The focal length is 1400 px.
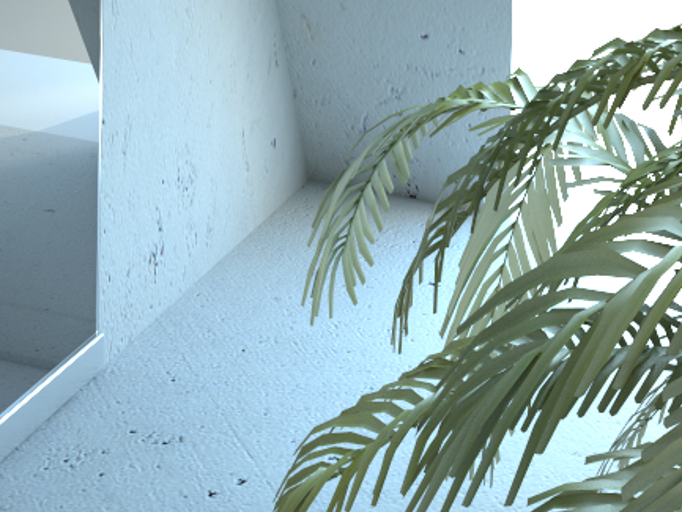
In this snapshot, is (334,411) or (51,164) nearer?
(51,164)

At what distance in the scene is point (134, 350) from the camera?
2.08 meters

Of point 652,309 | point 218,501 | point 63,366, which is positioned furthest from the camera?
point 63,366

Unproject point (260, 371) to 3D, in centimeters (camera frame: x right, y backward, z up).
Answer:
(-12, -205, -17)

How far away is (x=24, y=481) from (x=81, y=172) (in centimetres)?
41

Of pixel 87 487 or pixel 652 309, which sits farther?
pixel 87 487

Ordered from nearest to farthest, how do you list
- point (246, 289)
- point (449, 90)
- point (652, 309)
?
1. point (652, 309)
2. point (246, 289)
3. point (449, 90)

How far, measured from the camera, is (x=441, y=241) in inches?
43.9

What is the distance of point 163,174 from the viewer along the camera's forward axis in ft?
6.96

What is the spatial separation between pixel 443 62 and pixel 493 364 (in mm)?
1551

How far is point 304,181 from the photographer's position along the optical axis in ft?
9.50

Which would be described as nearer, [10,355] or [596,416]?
[10,355]

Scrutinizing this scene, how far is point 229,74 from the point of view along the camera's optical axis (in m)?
2.33

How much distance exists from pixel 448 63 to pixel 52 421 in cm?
103

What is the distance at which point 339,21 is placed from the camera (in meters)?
2.49

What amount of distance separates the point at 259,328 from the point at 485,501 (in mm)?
574

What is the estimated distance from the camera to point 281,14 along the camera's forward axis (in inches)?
99.4

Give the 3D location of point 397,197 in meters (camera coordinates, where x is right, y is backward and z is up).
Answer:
(0.11, -2.86, 0.12)

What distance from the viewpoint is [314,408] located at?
77.0 inches

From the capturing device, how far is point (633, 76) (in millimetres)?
1043

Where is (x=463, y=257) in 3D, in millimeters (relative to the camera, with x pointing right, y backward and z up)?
(136, -1554, -2)

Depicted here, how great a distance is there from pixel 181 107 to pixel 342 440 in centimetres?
111

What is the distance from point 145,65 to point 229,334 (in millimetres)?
439
